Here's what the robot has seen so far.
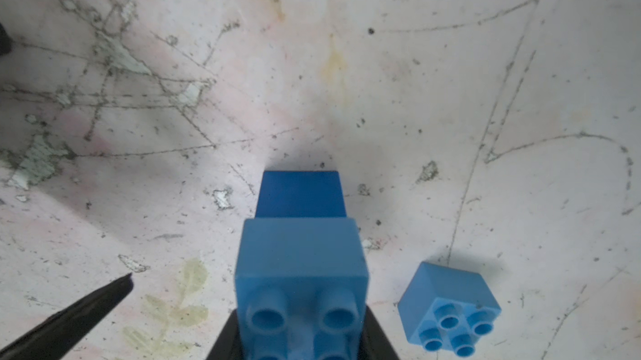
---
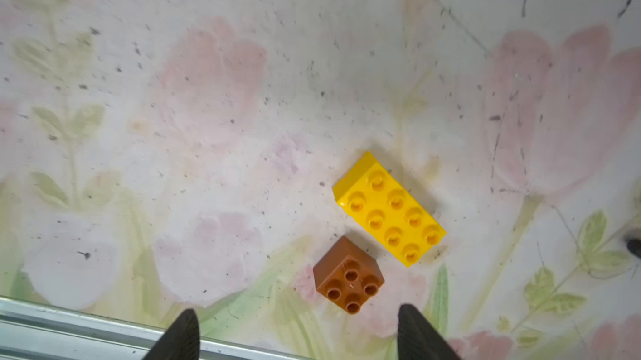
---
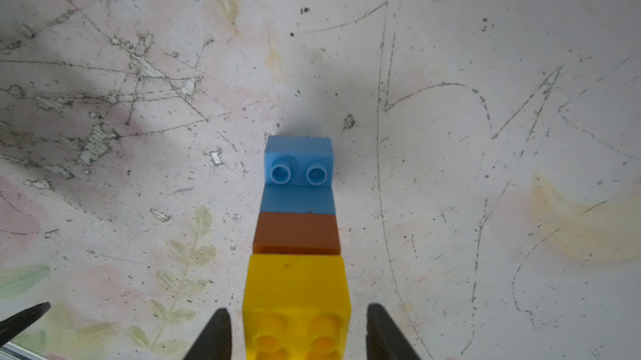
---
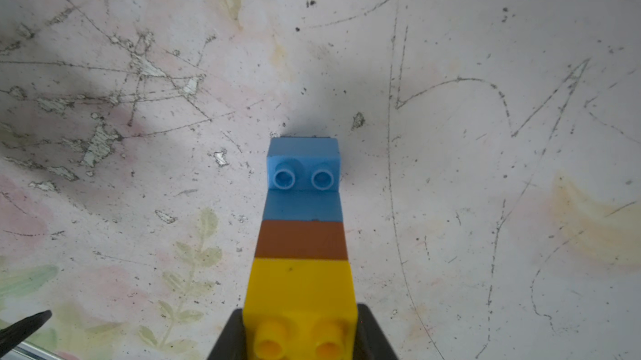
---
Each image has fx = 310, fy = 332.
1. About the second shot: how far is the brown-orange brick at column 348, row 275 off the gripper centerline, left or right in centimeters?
Approximately 3.2 cm right.
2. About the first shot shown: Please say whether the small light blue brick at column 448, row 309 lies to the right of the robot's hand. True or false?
true
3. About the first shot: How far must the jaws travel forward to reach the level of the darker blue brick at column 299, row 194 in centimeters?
Roughly 3.3 cm ahead of the tips.
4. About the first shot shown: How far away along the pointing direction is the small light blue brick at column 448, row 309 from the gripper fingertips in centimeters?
3.0 cm ahead.
